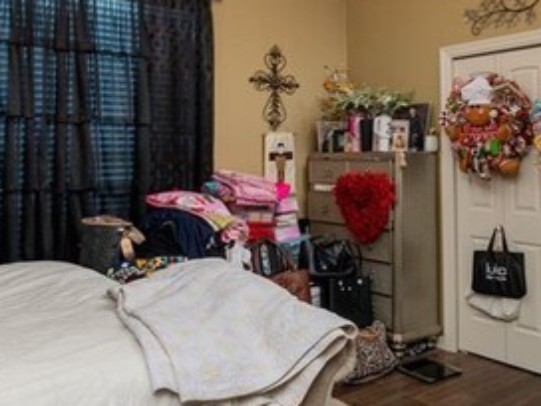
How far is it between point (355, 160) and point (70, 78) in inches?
69.9

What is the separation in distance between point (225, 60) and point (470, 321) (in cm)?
233

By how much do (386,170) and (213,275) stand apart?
170 centimetres

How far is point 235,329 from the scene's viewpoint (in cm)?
179

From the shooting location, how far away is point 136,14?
3.22m

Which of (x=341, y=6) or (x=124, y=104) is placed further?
(x=341, y=6)

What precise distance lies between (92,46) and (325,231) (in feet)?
6.21

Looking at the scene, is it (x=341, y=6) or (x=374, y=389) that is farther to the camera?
(x=341, y=6)

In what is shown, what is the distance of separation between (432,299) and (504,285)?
1.81 feet

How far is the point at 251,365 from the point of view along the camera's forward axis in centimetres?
170

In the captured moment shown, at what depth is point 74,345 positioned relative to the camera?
66.4 inches

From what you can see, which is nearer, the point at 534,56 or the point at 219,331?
the point at 219,331

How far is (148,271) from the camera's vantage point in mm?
2733

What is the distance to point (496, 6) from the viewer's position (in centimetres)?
315

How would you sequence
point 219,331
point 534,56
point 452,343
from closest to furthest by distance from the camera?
point 219,331 → point 534,56 → point 452,343

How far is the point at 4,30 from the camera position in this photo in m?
2.88

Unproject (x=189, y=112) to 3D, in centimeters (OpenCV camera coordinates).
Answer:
(-48, -57, 343)

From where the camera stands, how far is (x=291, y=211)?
353cm

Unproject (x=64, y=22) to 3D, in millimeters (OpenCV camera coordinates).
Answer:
(-1096, -982, 3007)

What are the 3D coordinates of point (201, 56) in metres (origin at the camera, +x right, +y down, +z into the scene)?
(-0.42, -0.93, 3.44)

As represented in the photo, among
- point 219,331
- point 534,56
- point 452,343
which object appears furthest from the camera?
point 452,343

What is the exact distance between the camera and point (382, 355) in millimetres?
3222

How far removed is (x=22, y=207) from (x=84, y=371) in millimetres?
1672
